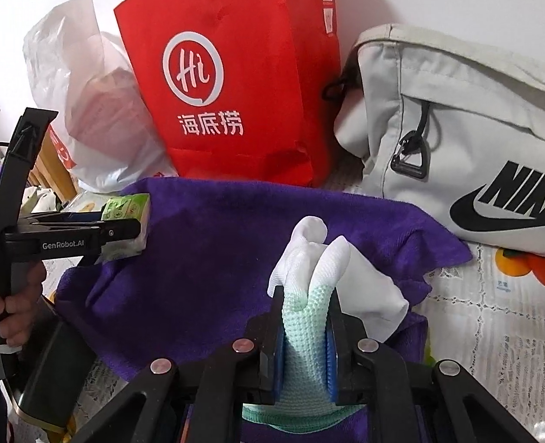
How far from the camera would you say the glove at column 312, row 291 is in inches? Return JSON.
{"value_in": 4.0}
How far from the camera would you say point column 394, row 10 is in inches? Return JSON.
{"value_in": 8.1}
How far from the camera would you say point column 268, row 412 is in inches? Return JSON.
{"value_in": 3.1}
